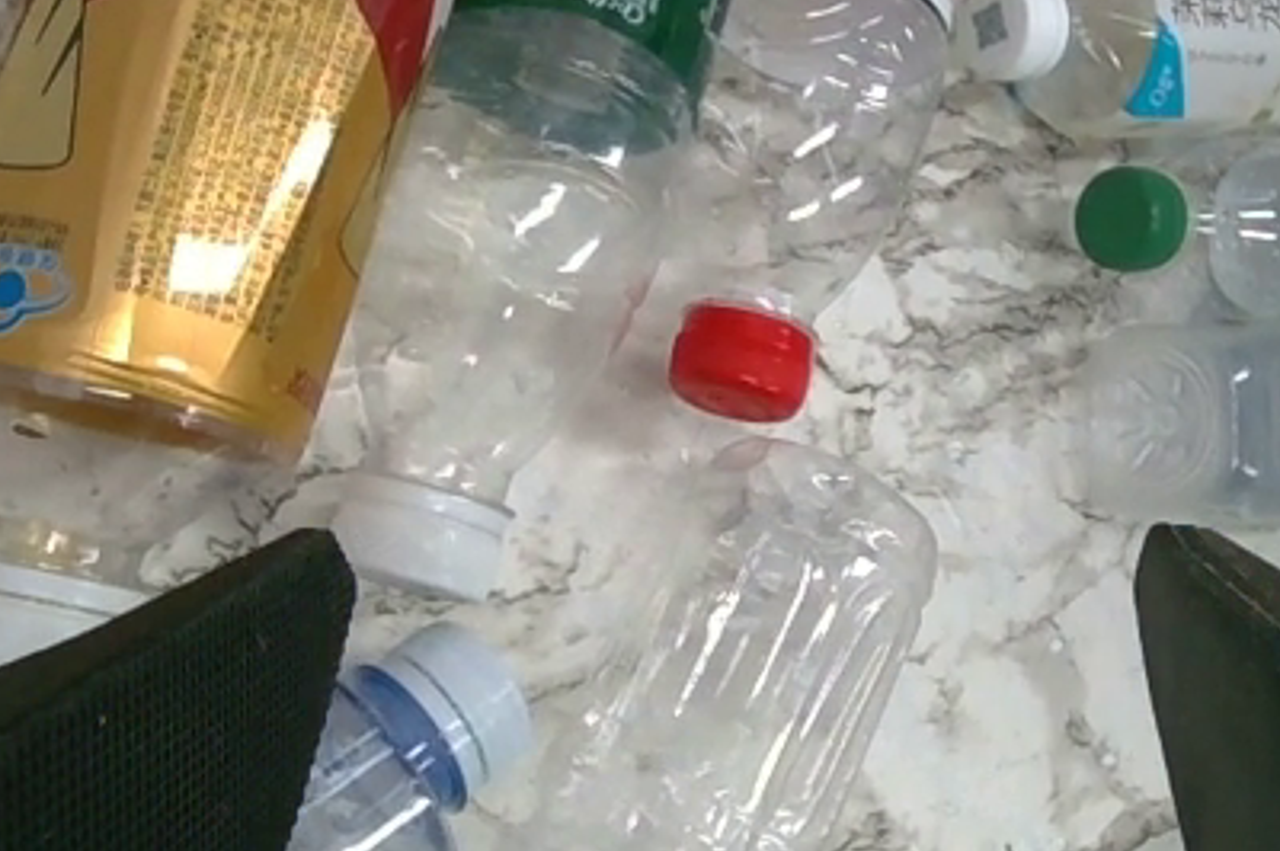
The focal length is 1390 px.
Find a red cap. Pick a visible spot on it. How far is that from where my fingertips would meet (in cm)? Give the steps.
Where the fingertips would meet: at (738, 555), depth ≈ 14.9 cm
Red cap: at (740, 350), depth ≈ 30.9 cm
Forward = object depth - fingertip depth = 30.9 - 14.9 = 16.0 cm
Right of the fingertips ≈ -0.7 cm
Down from the fingertips ≈ -2.6 cm
Total distance = √(forward² + right² + down²) = √(16.0² + (-0.7)² + (-2.6)²) = 16.2 cm
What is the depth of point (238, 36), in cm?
21.7
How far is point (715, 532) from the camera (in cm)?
34.9
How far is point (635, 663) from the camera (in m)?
0.333
